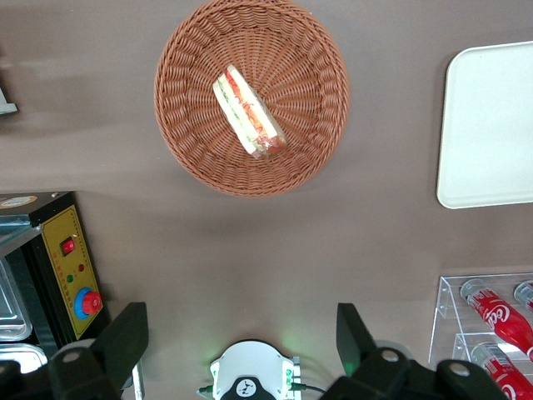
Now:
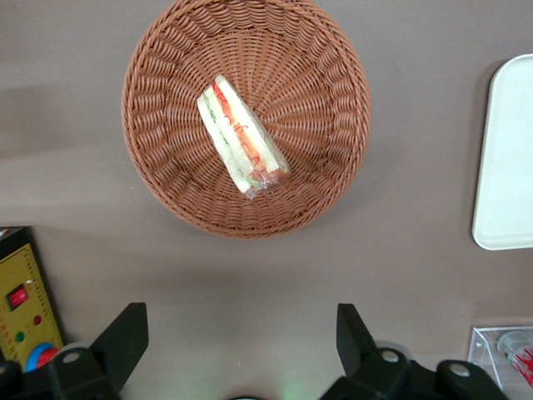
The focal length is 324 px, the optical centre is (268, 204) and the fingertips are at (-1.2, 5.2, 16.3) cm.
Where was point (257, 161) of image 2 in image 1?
[260, 130]
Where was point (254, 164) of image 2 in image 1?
[258, 132]
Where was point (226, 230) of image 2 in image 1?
[236, 190]
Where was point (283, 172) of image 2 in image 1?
[281, 140]
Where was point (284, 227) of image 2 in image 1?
[282, 187]
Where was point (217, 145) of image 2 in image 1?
[230, 119]
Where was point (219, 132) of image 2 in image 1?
[231, 109]
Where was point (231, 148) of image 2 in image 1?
[241, 121]
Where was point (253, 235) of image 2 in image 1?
[257, 194]
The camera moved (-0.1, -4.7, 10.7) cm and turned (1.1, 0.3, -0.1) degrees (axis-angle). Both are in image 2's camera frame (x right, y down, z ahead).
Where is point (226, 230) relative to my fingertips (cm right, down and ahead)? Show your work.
Match in image 1: (236, 190)
Lens distortion: small
Corrected for the turn = (236, 190) rotated by (-1.1, -0.3, 0.1) degrees = (234, 196)
Parallax in y = 196 - 230 = -34 px
Pixels from centre = 196 - 204 = -8 px
Depth = (focal length × move down - pixels from centre × move ahead) / parallax = (324 × (-4.7) - (-8) × 10.7) / (-34) = (-1522.8 - (-85.6)) / (-34) = -1437.2 / (-34) = 42.3 cm
Right of the camera = (x - centre x) × depth / focal length = (226 - 268) × 42.3 / 324 = -5.5 cm
Down from the camera = (y - centre y) × depth / focal length = (230 - 204) × 42.3 / 324 = 3.4 cm
Offset = (right, down, depth) - fingertips = (-5.5, 3.4, 42.3) - (-1.2, 5.2, 16.3) = (-4.3, -1.8, 26.0) cm
Is that point where the fingertips would close? no
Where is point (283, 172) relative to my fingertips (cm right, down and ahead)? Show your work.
Match in image 1: (281, 140)
Lens distortion: small
Corrected for the turn = (281, 140) rotated by (-1.1, -0.3, 0.1) degrees = (279, 146)
Parallax in y = 146 - 172 = -26 px
Pixels from centre = 146 - 204 = -58 px
Depth = (focal length × move down - pixels from centre × move ahead) / parallax = (324 × (-4.7) - (-58) × 10.7) / (-26) = (-1522.8 - (-620.6)) / (-26) = -902.2 / (-26) = 34.7 cm
Right of the camera = (x - centre x) × depth / focal length = (283 - 268) × 34.7 / 324 = 1.6 cm
Down from the camera = (y - centre y) × depth / focal length = (172 - 204) × 34.7 / 324 = -3.4 cm
Offset = (right, down, depth) - fingertips = (1.6, -3.4, 34.7) - (-1.2, 5.2, 16.3) = (2.8, -8.6, 18.4) cm
Is that point where the fingertips would close? no
